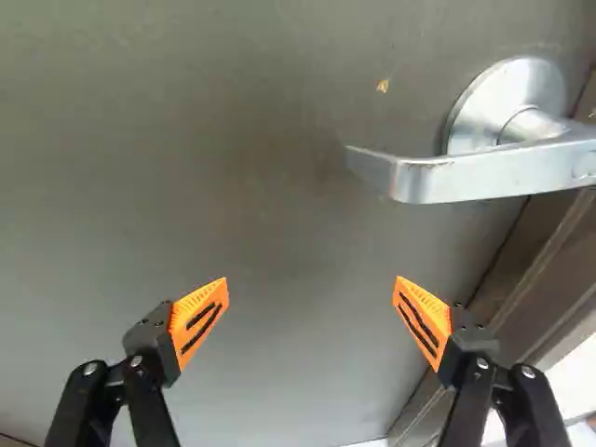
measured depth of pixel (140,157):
15.8 cm
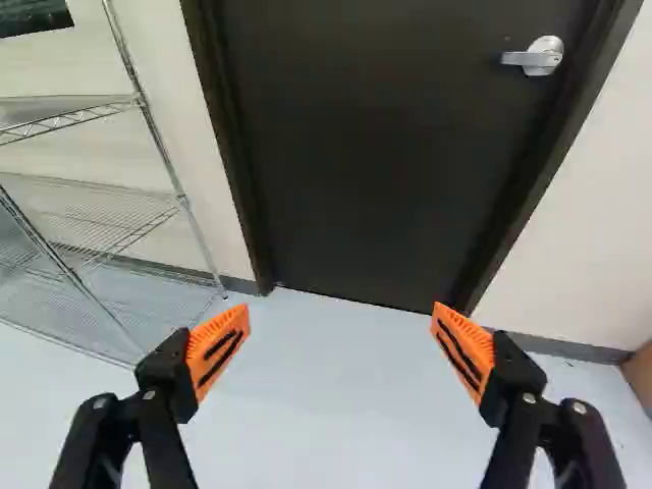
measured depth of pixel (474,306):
101.1 cm
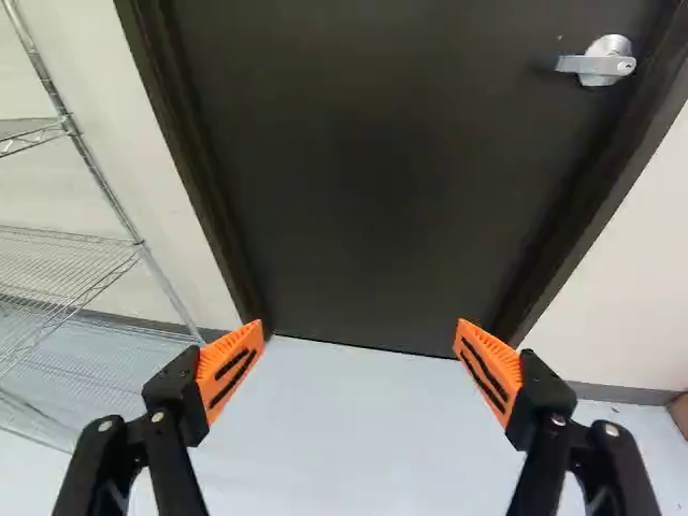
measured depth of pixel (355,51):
51.8 cm
